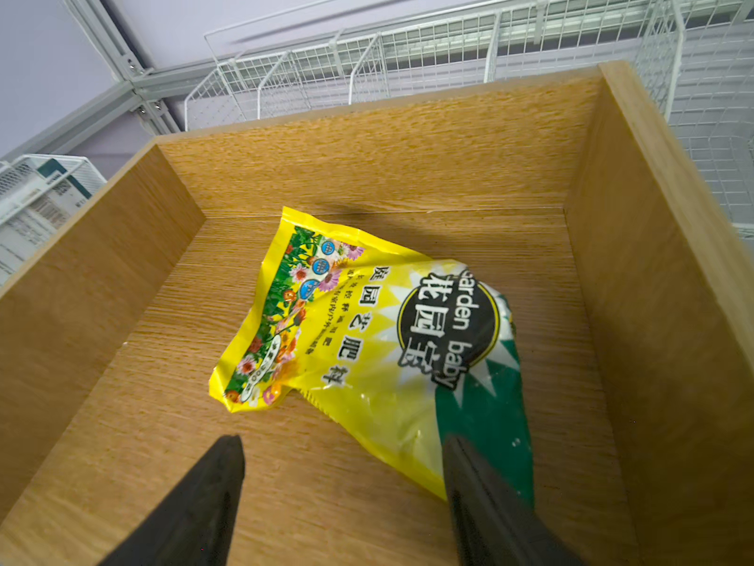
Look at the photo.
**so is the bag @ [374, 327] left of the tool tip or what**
No.

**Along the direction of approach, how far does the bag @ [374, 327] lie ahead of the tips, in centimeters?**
About 5.2 centimeters.

